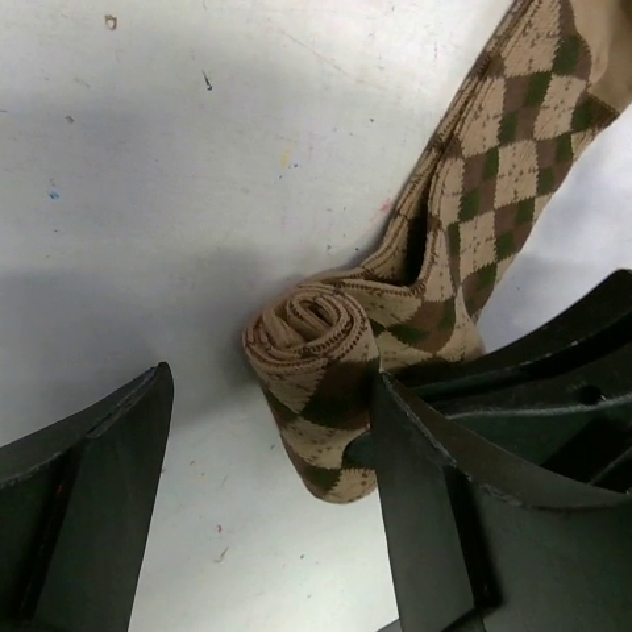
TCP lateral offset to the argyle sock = right 11cm
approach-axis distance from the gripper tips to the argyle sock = 11cm
